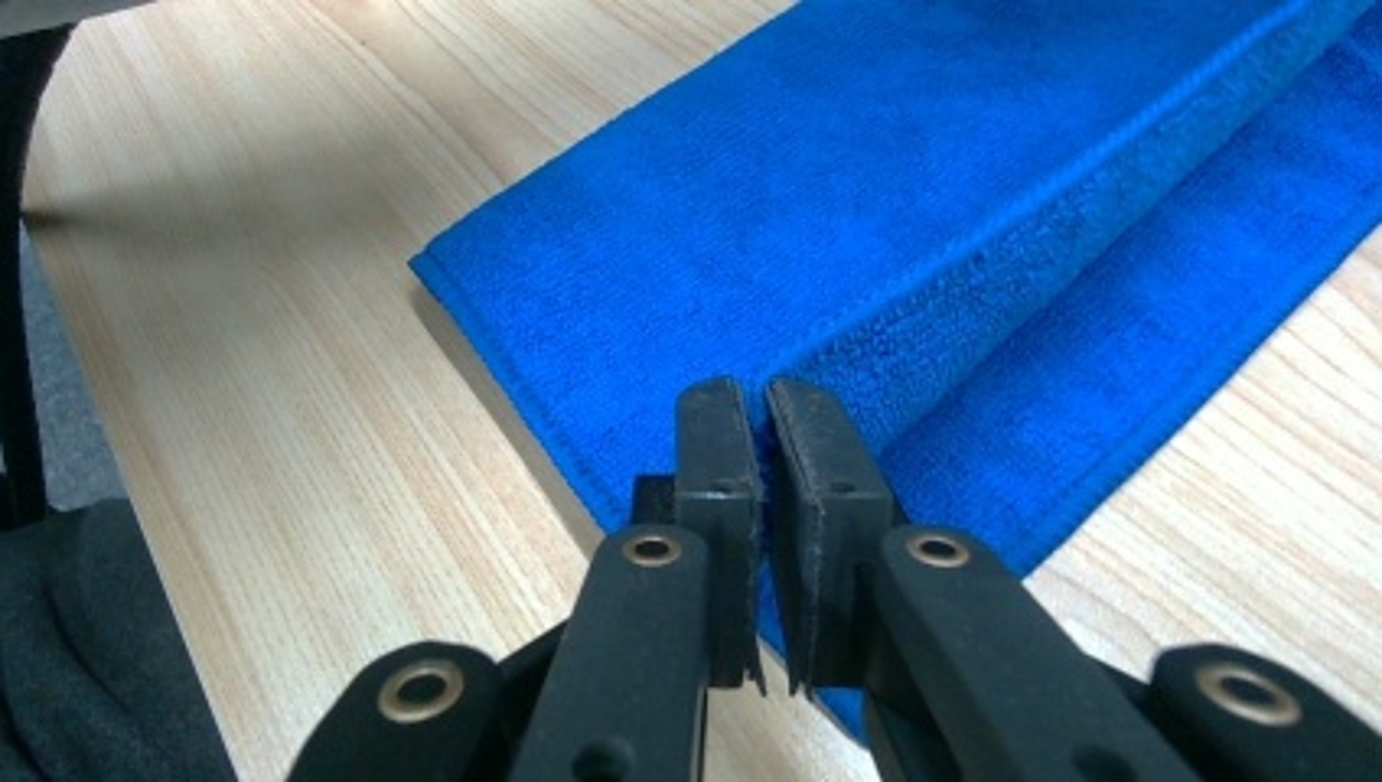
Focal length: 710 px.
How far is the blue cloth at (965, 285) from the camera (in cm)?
16.2
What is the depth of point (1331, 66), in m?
0.18
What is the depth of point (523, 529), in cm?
14.8
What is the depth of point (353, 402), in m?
0.17
